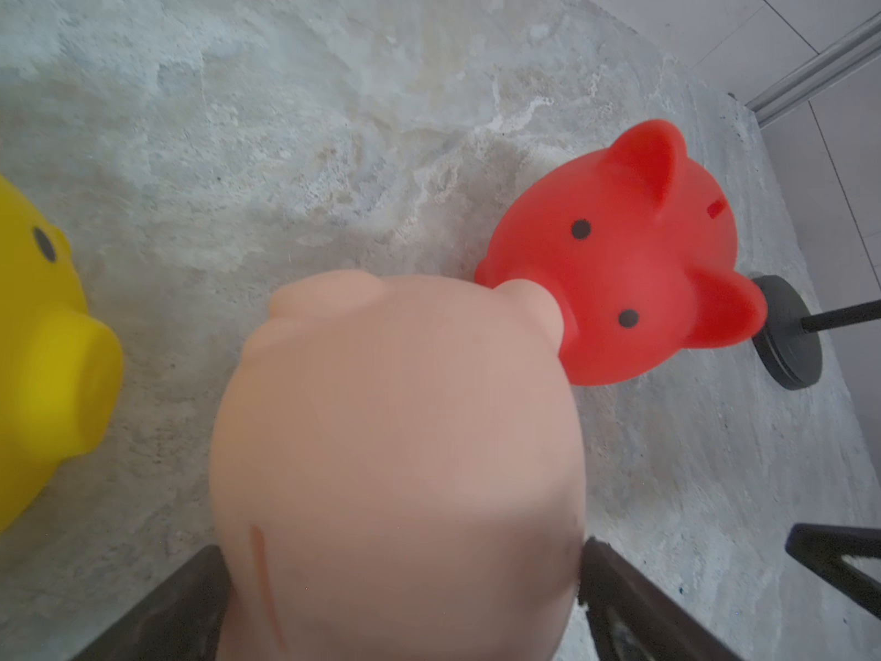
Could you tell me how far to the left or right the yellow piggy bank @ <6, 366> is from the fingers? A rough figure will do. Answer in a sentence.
To line the gripper up with the yellow piggy bank @ <6, 366>, it needs to move 0.07 m left.
